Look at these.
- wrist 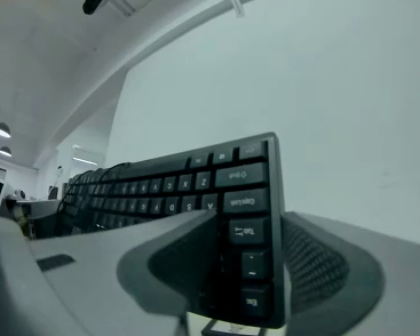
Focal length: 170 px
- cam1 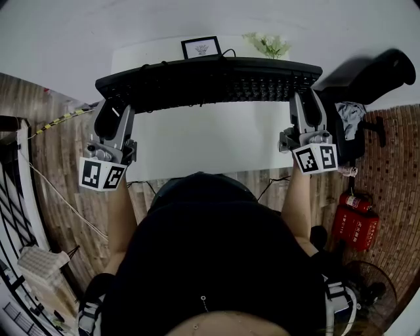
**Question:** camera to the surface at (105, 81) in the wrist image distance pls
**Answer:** Approximately 1.393 m

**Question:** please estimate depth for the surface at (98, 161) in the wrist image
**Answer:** Approximately 4.082 m

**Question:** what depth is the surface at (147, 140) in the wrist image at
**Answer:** Approximately 0.862 m

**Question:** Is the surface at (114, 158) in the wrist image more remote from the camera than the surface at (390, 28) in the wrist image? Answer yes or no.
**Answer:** Yes

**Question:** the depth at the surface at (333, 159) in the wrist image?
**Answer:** Approximately 0.388 m

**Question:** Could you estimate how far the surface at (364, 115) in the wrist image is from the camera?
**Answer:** Approximately 0.341 m

